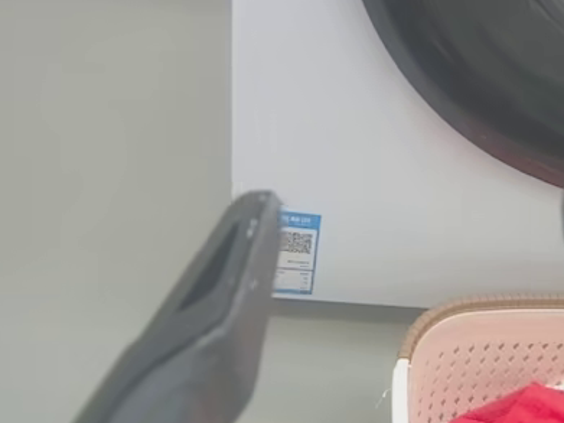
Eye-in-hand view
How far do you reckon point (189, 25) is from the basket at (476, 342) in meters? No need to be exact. Roughly 0.72 m.
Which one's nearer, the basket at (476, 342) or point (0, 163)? The basket at (476, 342), I think.
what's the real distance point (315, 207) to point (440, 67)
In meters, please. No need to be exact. roughly 0.19 m
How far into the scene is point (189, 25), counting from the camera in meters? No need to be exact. About 1.09 m.
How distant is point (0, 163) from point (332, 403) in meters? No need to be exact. approx 0.47 m
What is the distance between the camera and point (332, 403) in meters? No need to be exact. Looks like 0.64 m.
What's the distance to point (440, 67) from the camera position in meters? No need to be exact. It's about 0.44 m away.
